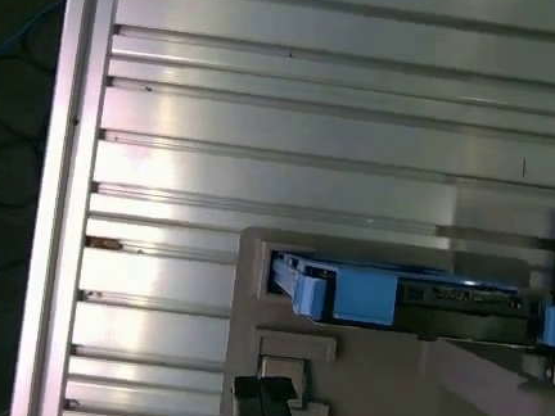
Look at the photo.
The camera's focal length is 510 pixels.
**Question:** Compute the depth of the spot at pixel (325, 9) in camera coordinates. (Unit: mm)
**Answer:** It's about 393 millimeters away.

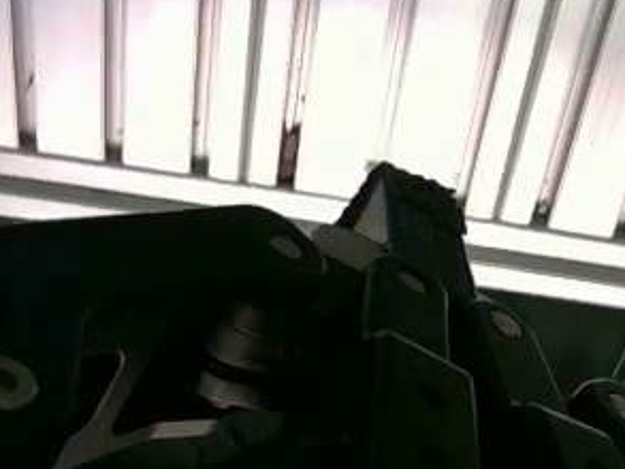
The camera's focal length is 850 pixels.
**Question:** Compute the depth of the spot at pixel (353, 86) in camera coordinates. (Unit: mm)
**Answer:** It's about 371 millimeters away.

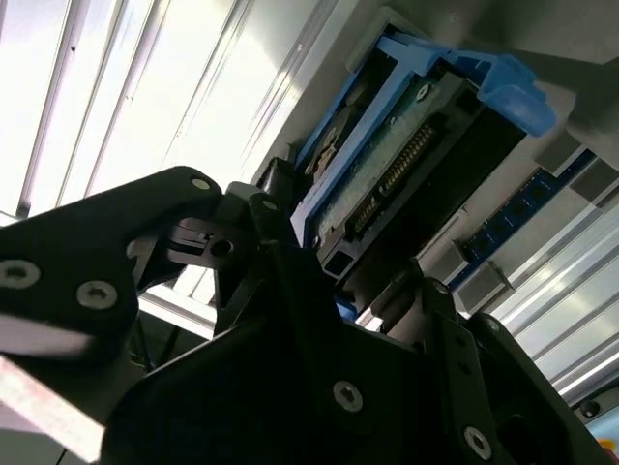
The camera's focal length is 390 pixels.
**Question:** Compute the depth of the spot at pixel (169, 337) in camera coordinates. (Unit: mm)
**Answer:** It's about 1340 millimeters away.

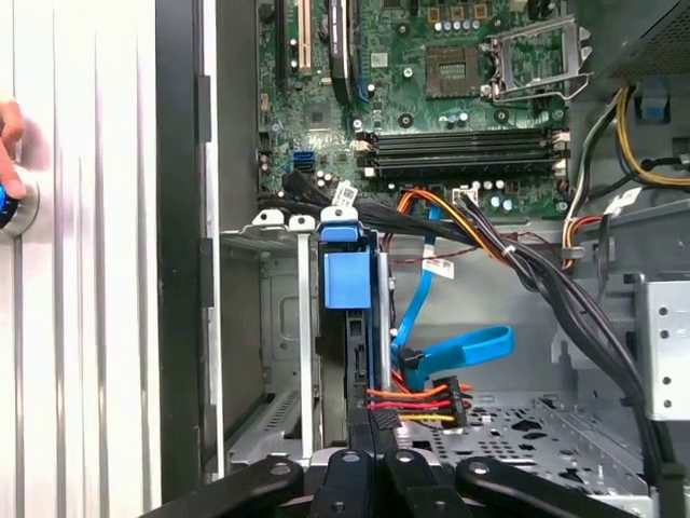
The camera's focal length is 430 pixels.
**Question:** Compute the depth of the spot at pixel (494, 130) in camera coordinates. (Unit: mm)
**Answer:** It's about 335 millimeters away.

